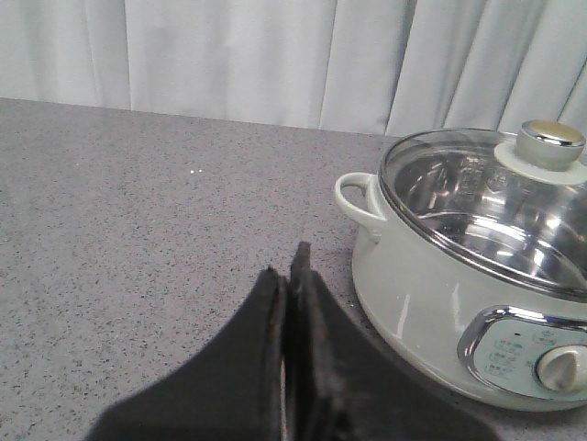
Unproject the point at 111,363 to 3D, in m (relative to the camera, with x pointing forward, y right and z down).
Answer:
(0.358, -0.144, 0.128)

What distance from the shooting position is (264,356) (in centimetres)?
7.9

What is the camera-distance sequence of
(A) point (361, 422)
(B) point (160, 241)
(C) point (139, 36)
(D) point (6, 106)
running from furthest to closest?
1. (D) point (6, 106)
2. (C) point (139, 36)
3. (B) point (160, 241)
4. (A) point (361, 422)

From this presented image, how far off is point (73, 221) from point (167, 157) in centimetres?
17.4

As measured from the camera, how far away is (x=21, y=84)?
72.7 cm

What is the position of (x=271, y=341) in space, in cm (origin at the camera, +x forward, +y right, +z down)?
(9.0, -0.4, 2.8)

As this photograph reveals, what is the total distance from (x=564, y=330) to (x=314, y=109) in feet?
1.79

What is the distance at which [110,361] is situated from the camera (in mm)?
359

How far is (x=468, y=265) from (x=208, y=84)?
0.55 m

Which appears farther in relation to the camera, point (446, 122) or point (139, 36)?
point (446, 122)

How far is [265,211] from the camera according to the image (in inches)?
21.74

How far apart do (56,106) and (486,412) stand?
74.0 centimetres

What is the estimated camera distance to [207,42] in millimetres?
691

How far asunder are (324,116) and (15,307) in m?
0.53

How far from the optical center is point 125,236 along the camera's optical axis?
0.49 metres

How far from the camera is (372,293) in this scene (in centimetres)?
37.6

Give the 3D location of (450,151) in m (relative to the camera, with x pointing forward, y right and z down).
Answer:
(0.459, 0.159, -0.050)

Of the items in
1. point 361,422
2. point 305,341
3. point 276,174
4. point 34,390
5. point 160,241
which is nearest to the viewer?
point 361,422

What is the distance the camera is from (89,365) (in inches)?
13.97

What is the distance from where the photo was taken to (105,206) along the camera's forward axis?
53.0 cm

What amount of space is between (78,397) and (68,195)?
280 millimetres

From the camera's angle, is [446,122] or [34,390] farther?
[446,122]
